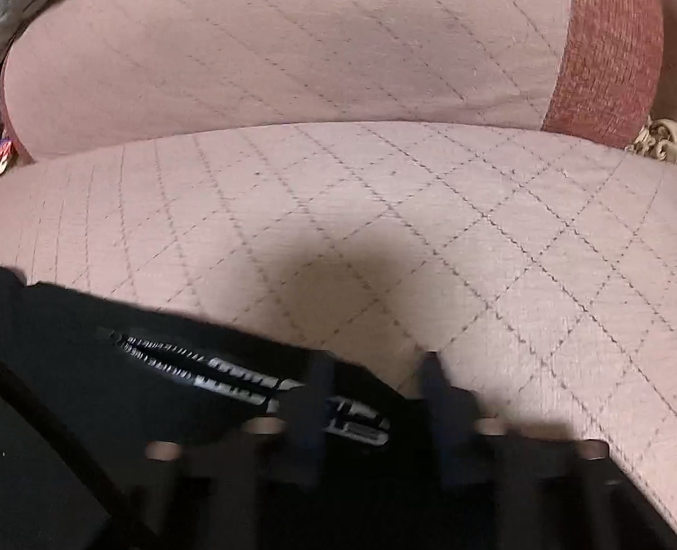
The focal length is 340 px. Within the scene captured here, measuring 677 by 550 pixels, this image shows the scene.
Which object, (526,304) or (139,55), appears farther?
(139,55)

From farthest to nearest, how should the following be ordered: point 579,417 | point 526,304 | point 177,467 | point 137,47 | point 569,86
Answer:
point 137,47 > point 569,86 > point 526,304 > point 579,417 > point 177,467

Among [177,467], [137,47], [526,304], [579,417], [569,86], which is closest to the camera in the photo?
[177,467]

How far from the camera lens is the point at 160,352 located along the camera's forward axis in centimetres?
14.4

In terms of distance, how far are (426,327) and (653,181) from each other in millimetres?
202

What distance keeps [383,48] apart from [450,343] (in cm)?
17.4

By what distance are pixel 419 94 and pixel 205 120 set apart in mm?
169

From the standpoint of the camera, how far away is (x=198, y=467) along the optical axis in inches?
2.62

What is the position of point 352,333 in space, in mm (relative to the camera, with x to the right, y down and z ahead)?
(6, 24, 140)

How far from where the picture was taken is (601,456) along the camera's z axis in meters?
0.06

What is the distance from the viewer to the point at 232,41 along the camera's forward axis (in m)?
0.19

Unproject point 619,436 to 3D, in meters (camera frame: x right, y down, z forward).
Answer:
(0.117, 0.070, 0.096)

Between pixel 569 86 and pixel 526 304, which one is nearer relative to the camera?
pixel 526 304

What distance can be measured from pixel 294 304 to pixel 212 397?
0.182 feet

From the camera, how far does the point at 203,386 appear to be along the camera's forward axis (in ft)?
0.44

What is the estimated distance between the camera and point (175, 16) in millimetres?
172

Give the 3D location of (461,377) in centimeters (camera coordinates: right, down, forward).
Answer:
(4.7, 4.0, 12.3)

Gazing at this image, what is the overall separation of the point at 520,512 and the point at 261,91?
26.1 cm

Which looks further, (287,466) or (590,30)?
(590,30)

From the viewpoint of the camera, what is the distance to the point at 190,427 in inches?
4.98

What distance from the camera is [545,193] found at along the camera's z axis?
0.16 meters

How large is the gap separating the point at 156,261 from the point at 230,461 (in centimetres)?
14.4

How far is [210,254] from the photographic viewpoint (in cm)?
17.3
